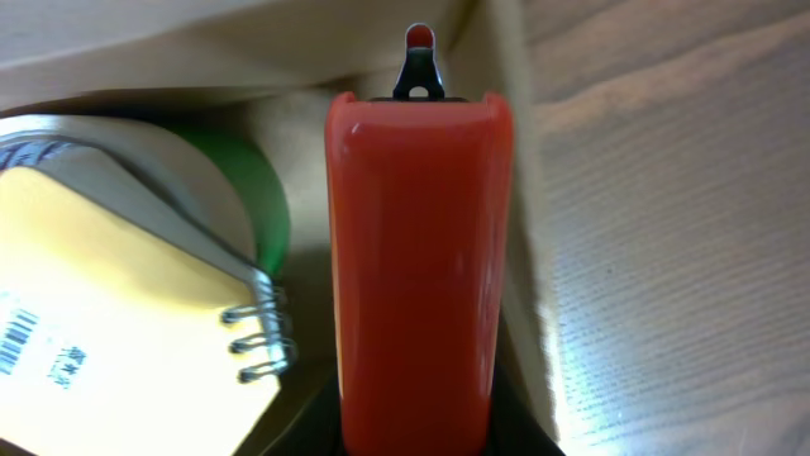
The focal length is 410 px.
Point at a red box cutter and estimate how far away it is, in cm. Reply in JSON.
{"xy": [418, 150], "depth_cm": 5.4}
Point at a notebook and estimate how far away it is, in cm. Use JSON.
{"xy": [128, 381], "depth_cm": 10.3}
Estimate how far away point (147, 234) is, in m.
0.097
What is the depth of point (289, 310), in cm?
20.1
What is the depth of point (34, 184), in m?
0.089
